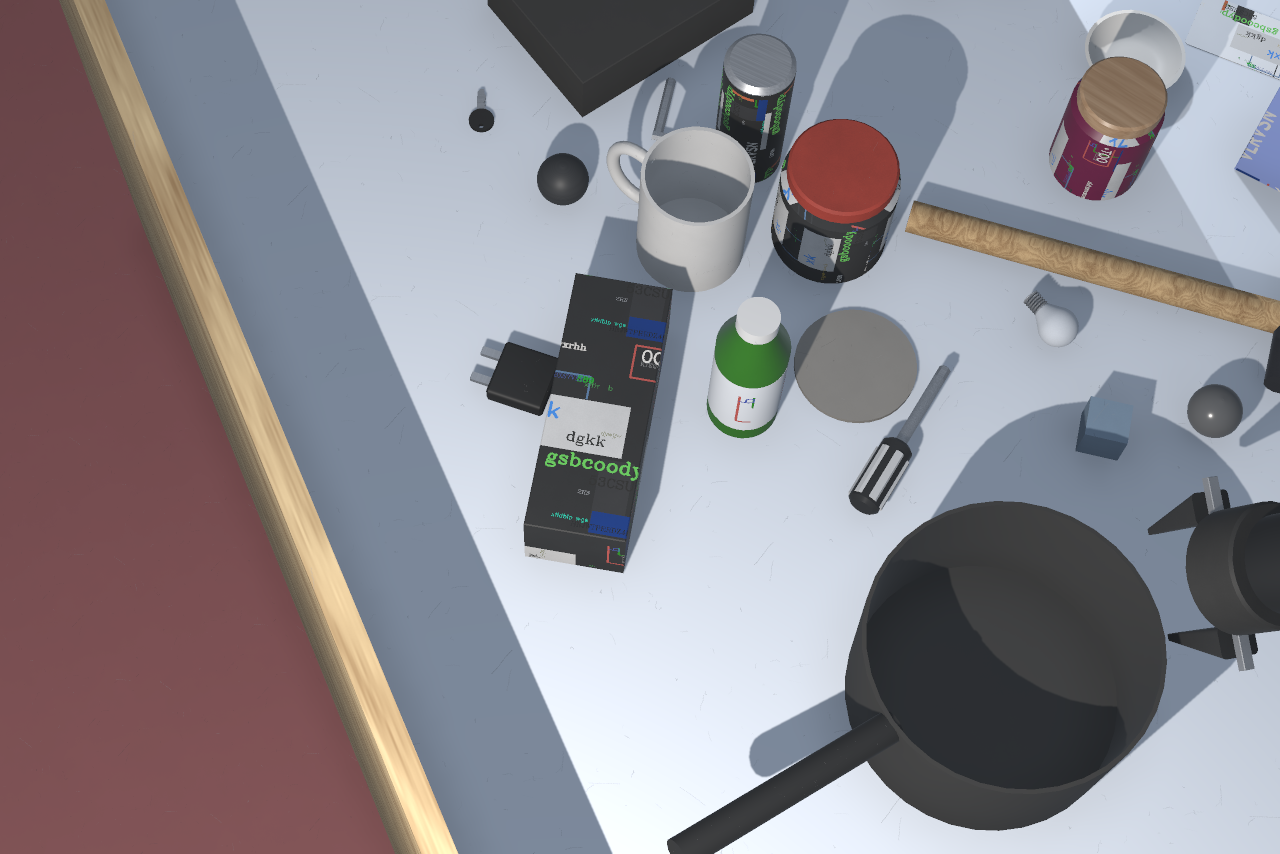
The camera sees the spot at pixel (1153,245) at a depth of 1.6m.
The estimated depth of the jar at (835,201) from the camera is 1.5m.
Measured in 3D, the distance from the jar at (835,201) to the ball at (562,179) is 0.2m.
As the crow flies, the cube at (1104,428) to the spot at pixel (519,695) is 0.5m.
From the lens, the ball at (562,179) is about 1.6m away.
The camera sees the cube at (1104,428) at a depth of 1.5m.
